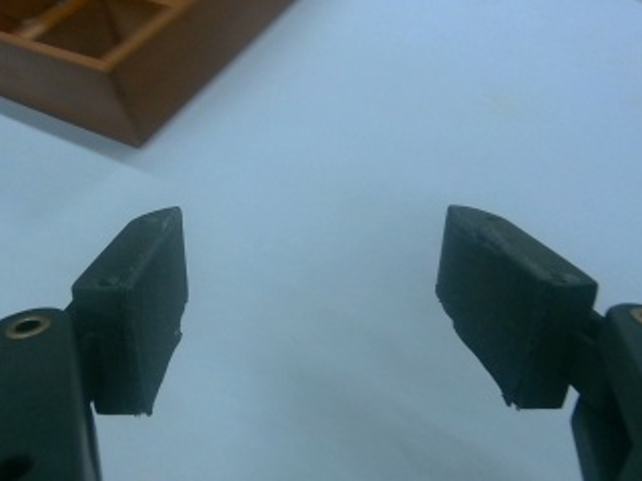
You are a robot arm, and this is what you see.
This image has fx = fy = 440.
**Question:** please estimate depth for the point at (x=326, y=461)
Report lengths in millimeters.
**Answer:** 145 mm

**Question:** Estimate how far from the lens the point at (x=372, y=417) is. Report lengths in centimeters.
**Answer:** 15.4 cm

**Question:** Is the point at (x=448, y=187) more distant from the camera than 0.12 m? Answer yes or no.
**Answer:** yes

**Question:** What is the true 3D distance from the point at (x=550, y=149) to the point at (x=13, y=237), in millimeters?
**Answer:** 273 mm

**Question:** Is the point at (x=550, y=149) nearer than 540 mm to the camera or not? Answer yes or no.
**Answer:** yes

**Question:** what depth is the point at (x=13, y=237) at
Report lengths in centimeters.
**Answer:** 20.3 cm

